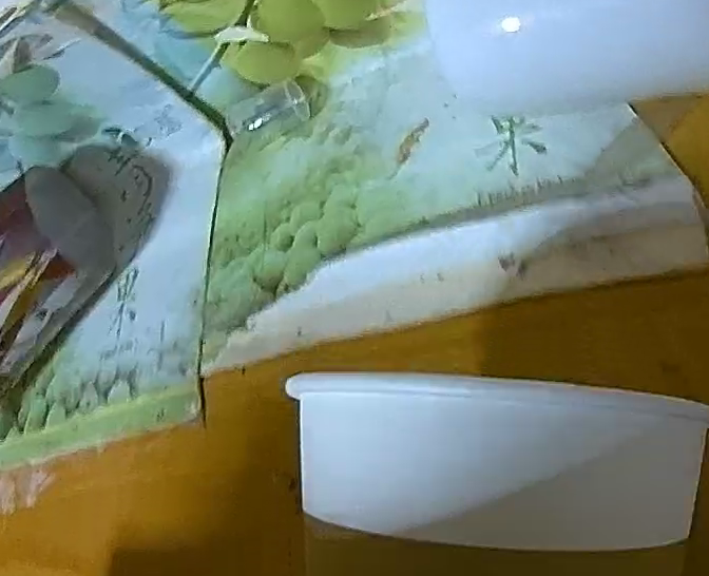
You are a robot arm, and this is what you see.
In this image, the depth of the spot at pixel (209, 271) is roughly 221mm.
The scene depth at the spot at pixel (653, 296) is 141mm.
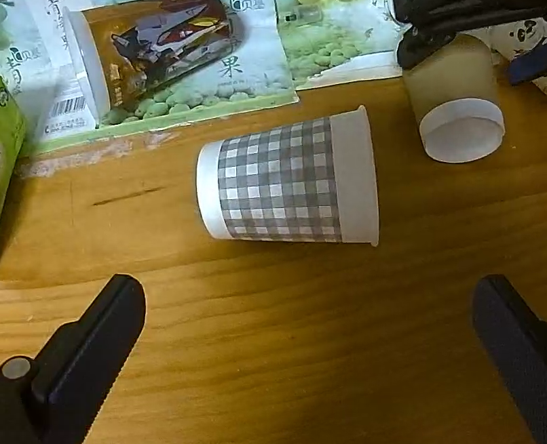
In this image, the depth of the spot at pixel (60, 350) is roughly 82mm.
The scene depth at the spot at pixel (99, 106) is 253mm.
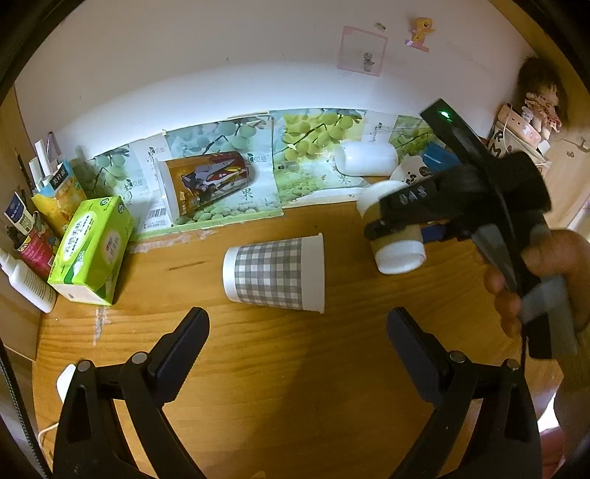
In this image, the depth of the spot at pixel (263, 421) is roughly 150mm.
The scene depth at the spot at pixel (251, 67) is 217mm.
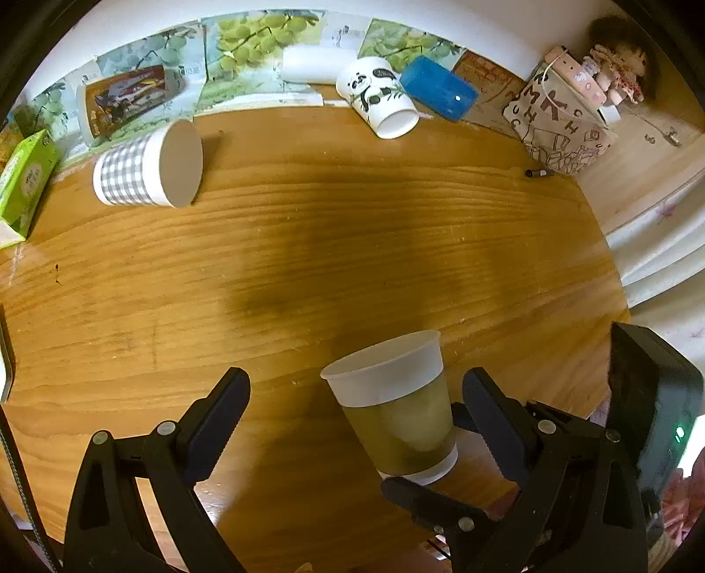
In this image, the depth of the spot at pixel (379, 463) is roughly 129mm.
The scene depth at the spot at pixel (287, 75) is 242mm.
